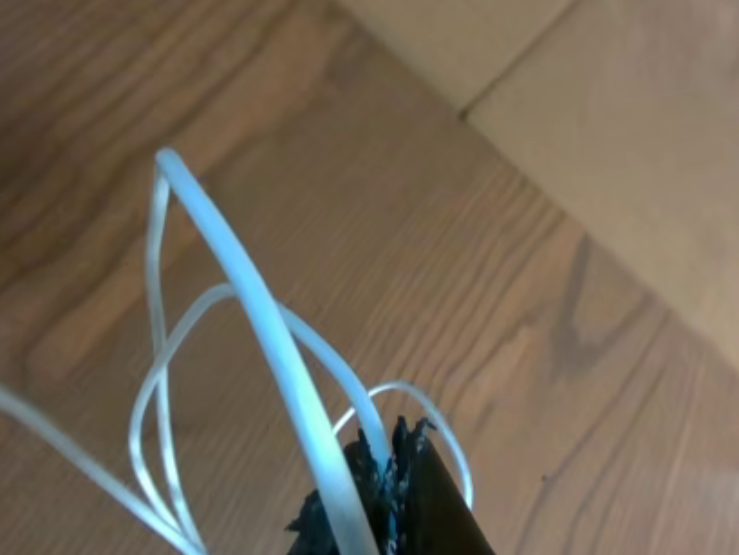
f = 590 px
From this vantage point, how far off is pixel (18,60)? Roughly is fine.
12 inches.
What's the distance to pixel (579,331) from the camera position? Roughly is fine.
15 inches.
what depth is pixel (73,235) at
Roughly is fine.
11 inches.
